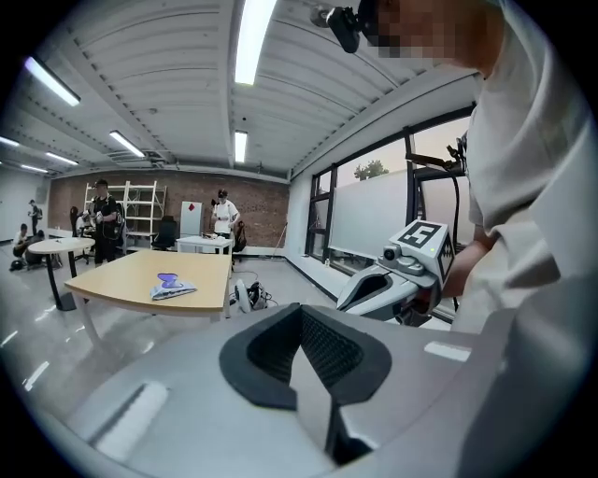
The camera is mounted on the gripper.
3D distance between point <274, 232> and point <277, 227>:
22.1 centimetres
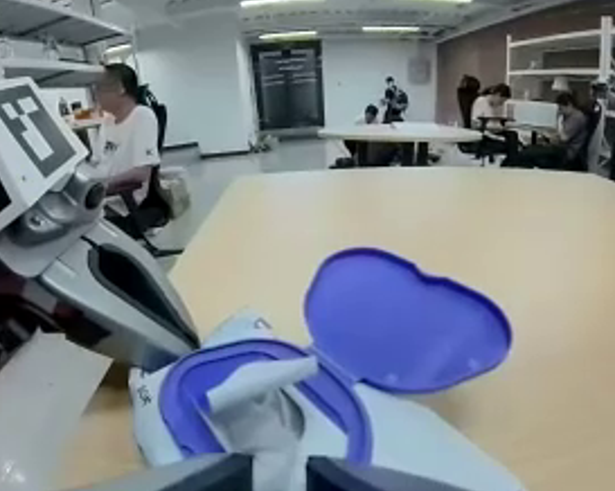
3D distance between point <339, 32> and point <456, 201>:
601.0 centimetres
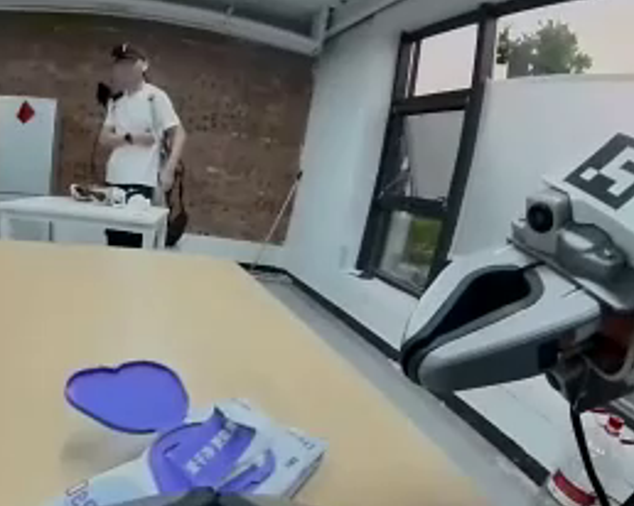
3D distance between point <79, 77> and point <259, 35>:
193.4 centimetres
